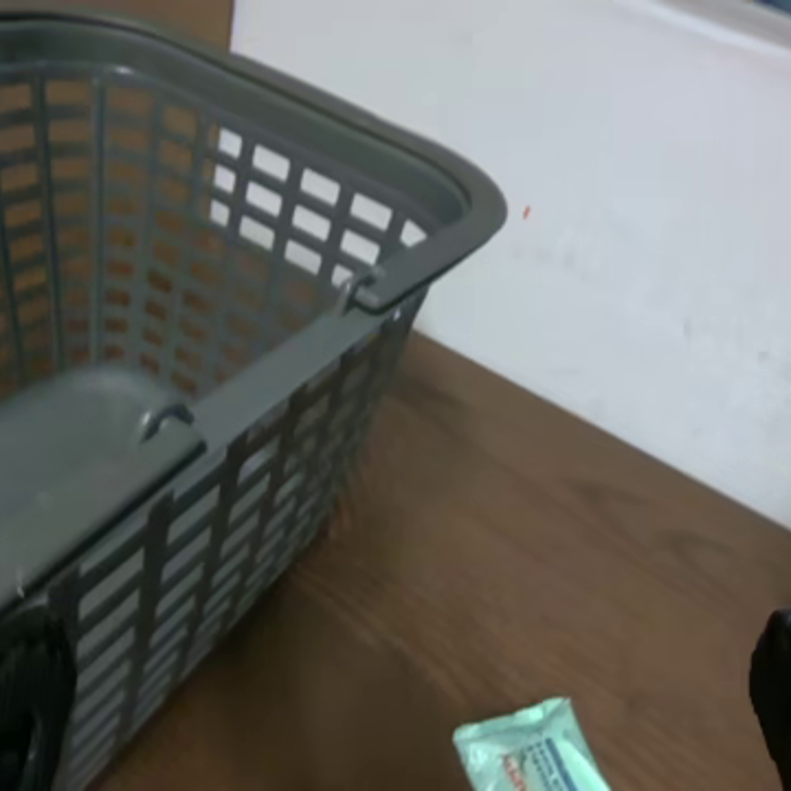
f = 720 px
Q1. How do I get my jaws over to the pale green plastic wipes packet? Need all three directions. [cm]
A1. 6.8 to the right, 29.1 down, 20.5 forward

